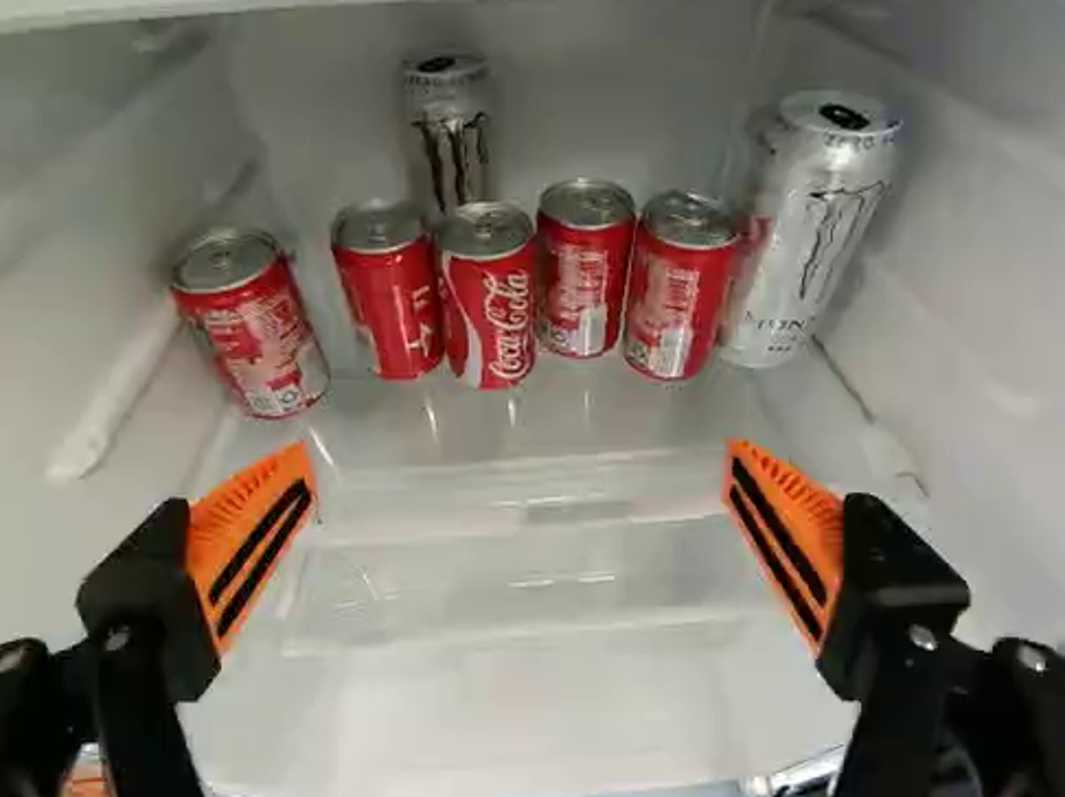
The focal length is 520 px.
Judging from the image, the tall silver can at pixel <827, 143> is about fifteen centimetres long.
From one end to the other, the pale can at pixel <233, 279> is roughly eleven centimetres.
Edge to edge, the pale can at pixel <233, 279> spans five centimetres.
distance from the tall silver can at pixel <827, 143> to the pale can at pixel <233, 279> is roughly twenty-nine centimetres
